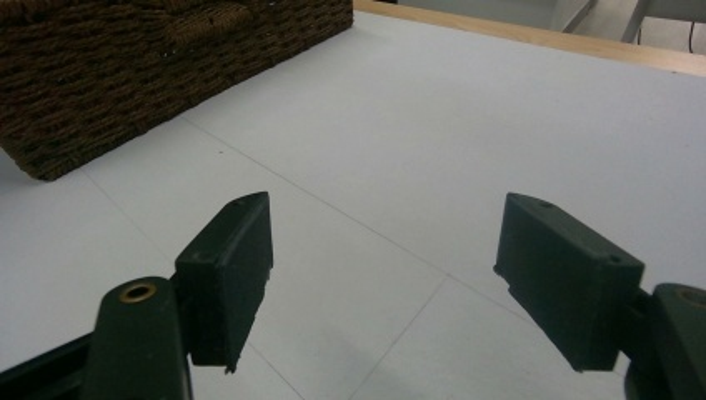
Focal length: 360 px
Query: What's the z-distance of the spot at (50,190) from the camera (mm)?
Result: It's roughly 273 mm from the lens.
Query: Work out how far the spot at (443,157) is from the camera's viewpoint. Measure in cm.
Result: Somewhere near 26.2 cm.
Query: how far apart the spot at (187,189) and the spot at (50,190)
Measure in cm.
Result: It comes to 11.0 cm.
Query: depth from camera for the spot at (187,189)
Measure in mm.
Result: Roughly 262 mm.
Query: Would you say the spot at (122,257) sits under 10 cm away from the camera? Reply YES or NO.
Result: NO
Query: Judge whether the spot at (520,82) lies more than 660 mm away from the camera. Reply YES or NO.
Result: NO
